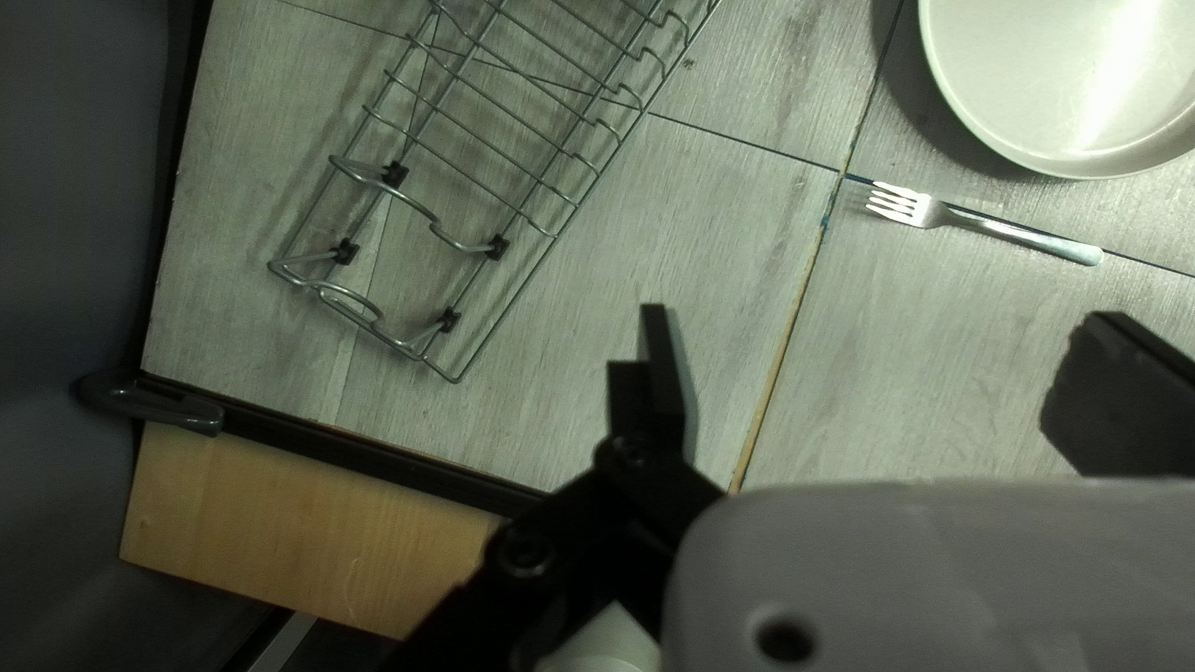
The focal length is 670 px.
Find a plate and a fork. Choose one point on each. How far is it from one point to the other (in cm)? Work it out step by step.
Plate: pixel (1064, 73), depth ≈ 46.8 cm
Fork: pixel (902, 204), depth ≈ 48.5 cm
Difference across the image ≈ 13.8 cm
Depth difference = 48.5 - 46.8 = 1.7 cm
Total distance = √(difference across the image² + depth difference²) = √(13.8² + 1.7²) = 13.9 cm
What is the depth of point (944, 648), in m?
0.063
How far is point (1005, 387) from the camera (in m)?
0.503
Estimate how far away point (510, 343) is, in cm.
51.0
